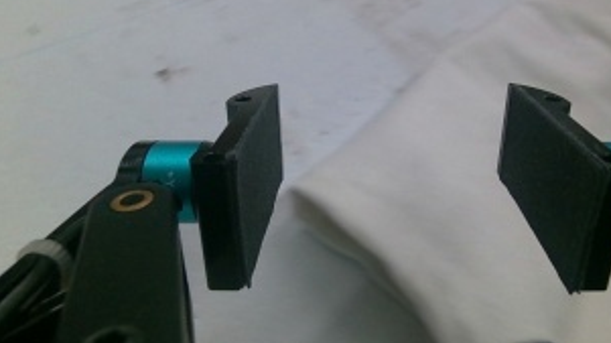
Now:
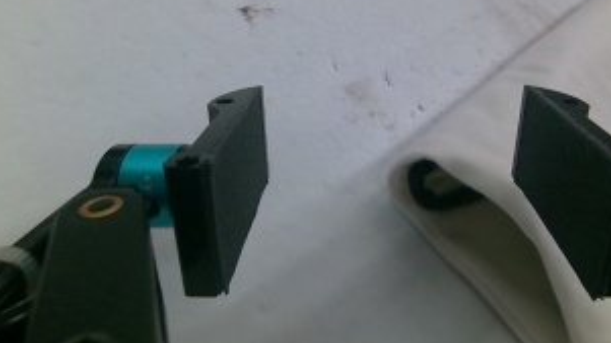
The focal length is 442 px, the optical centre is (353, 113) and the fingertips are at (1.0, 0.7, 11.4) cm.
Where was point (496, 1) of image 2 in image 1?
[389, 33]
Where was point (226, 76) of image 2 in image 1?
[148, 130]
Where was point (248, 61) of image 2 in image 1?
[167, 116]
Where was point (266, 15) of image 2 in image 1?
[181, 74]
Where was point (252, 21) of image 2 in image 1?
[169, 81]
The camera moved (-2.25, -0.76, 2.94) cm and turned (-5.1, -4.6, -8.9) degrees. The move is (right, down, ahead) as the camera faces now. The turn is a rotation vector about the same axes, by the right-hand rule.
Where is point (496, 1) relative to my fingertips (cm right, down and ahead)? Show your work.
Match in image 1: (389, 33)
Lens distortion: small
With the camera's turn undone = (389, 33) rotated by (5.1, 4.6, 8.9) degrees = (441, 0)
Disparity in x = 441 - 496 = -55 px
Pixels from centre = 441 - 353 = 88 px
Depth = (focal length · move right - pixels from centre · move ahead) / disparity = (442 · (-2.25) - 88 · 2.94) / (-55) = (-994.5 - 258.72) / (-55) = -1253.22 / (-55) = 22.8 cm
Right of the camera = (x - centre x) · depth / focal length = (496 - 353) · 22.8 / 442 = 7.4 cm
Down from the camera = (y - centre y) · depth / focal length = (1 - 113) · 22.8 / 442 = -5.8 cm
From the fingertips = (right, down, depth) - fingertips = (7.4, -5.8, 22.8) - (1.0, 0.7, 11.4) = (6.4, -6.5, 11.4) cm
Would closing now pinch that exact spot? no
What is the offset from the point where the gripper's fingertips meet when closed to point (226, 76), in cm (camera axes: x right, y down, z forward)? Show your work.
Match in image 1: (148, 130)
Lens distortion: small
With the camera's turn undone = (148, 130) rotated by (5.1, 4.6, 8.9) degrees = (192, 63)
Disparity in x = 192 - 226 = -34 px
Pixels from centre = 192 - 353 = -161 px
Depth = (focal length · move right - pixels from centre · move ahead) / disparity = (442 · (-2.25) - (-161) · 2.94) / (-34) = (-994.5 - (-473.34)) / (-34) = -521.16 / (-34) = 15.3 cm
Right of the camera = (x - centre x) · depth / focal length = (226 - 353) · 15.3 / 442 = -4.4 cm
Down from the camera = (y - centre y) · depth / focal length = (76 - 113) · 15.3 / 442 = -1.3 cm
From the fingertips = (right, down, depth) - fingertips = (-4.4, -1.3, 15.3) - (1.0, 0.7, 11.4) = (-5.4, -2.0, 3.9) cm
Would closing now pinch that exact spot? no
